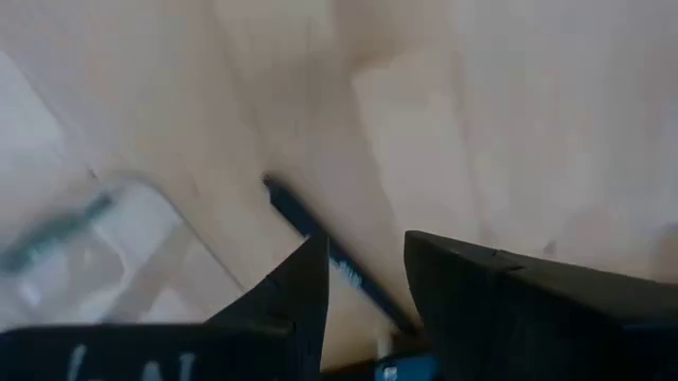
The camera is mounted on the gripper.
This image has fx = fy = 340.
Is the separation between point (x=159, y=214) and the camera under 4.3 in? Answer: no
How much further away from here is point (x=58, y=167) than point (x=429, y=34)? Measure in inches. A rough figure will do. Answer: 1 in
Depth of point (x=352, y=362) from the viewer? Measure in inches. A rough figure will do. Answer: 10 in
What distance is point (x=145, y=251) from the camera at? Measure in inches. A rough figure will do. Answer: 8 in
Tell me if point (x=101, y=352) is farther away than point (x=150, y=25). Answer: no
